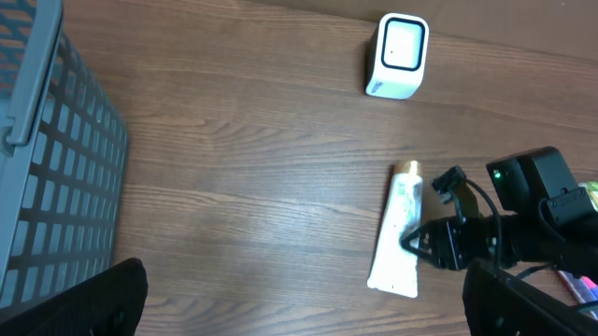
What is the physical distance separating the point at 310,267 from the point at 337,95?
307 millimetres

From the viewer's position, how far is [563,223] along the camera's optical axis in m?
0.301

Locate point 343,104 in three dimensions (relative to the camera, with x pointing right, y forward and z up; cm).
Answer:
(7.8, 55.8, 11.9)

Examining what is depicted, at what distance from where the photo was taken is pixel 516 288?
0.229ft

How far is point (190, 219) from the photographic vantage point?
1.565ft

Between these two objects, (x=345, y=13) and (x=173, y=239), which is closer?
(x=173, y=239)

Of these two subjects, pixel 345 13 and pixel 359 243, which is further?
pixel 345 13

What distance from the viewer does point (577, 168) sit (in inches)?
23.39

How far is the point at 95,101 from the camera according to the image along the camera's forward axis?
13.72 inches

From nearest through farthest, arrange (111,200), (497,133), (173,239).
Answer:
(111,200), (173,239), (497,133)

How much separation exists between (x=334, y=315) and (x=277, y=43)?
0.486 meters

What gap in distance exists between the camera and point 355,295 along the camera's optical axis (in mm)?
485

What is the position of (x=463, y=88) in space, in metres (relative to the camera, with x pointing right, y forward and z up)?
(0.325, 0.601, 0.161)

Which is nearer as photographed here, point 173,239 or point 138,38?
point 173,239

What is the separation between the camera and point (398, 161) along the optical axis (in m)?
0.547

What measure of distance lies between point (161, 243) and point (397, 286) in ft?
1.230

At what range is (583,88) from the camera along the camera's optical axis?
64.0 cm

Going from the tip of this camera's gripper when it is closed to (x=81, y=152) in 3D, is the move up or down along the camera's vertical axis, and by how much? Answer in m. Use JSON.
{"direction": "up", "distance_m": 0.051}

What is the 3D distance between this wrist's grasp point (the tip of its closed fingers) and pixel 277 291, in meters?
0.409

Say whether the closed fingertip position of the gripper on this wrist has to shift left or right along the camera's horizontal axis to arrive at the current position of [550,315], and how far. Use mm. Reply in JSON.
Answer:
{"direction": "right", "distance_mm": 52}

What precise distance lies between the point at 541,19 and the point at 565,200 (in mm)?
440

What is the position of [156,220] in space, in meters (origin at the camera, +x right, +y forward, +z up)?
(-0.225, 0.470, -0.081)

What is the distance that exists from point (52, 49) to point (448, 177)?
0.457m

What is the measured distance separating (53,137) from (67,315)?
0.889ft

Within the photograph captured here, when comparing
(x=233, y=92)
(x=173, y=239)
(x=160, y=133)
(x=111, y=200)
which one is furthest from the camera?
(x=233, y=92)

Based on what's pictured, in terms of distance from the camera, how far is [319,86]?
1.835 ft

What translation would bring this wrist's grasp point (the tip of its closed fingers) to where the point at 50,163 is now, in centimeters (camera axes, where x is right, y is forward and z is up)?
(-22.1, 17.1, 3.8)
